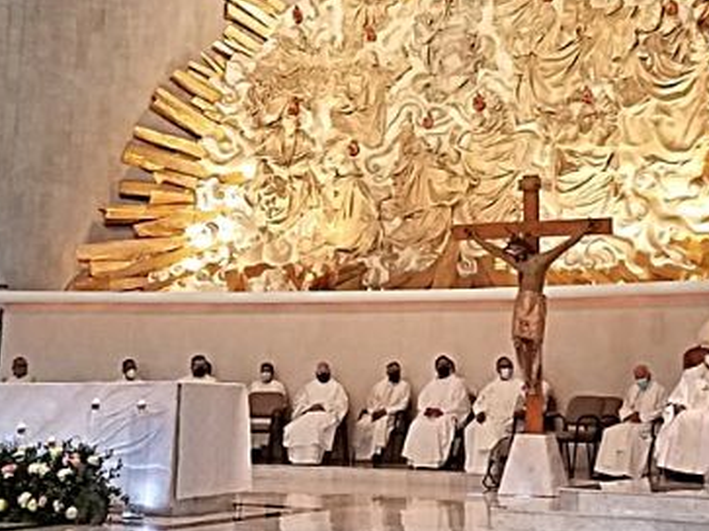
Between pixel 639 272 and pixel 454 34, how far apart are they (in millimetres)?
2969

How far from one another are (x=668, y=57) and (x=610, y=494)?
5150 millimetres

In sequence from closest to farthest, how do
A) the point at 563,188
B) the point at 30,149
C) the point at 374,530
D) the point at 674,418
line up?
the point at 374,530 < the point at 674,418 < the point at 563,188 < the point at 30,149

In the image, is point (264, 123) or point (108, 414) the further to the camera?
point (264, 123)

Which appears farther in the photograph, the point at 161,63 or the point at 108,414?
the point at 161,63

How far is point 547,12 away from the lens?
12.9 meters

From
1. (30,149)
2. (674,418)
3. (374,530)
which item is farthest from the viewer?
(30,149)

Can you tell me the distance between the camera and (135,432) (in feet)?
29.3

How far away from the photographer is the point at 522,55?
13.0 meters

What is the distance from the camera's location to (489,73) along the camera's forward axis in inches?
518

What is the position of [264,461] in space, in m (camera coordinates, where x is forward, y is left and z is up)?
(12.98, 0.79, -1.73)

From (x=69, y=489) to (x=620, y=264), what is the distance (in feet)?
19.0

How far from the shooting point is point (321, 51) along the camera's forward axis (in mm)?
14056

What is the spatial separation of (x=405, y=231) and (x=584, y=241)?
1790mm

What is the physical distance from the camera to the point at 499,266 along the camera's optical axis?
12.9 metres

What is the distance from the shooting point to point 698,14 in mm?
12291

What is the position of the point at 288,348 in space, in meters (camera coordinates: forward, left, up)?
(13.67, 0.62, -0.77)

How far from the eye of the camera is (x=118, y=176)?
14.9m

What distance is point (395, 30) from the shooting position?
13690 millimetres

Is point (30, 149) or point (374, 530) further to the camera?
point (30, 149)

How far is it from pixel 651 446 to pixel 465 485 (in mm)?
1458

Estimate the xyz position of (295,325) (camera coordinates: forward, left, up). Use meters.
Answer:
(13.65, 0.55, -0.55)

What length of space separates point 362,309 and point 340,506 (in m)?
3.91
